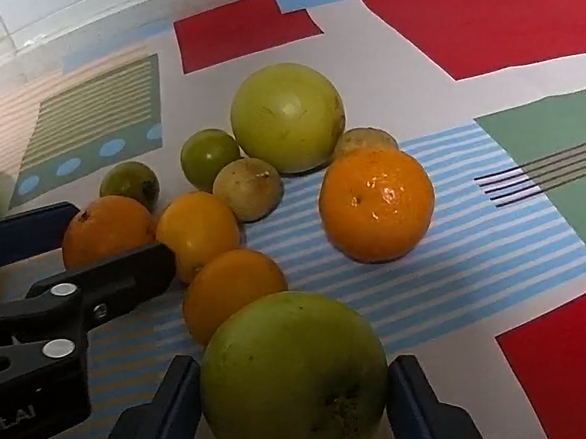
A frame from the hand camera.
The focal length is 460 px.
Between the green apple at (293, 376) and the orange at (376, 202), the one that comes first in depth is the green apple.
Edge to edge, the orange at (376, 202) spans 4.0 cm.
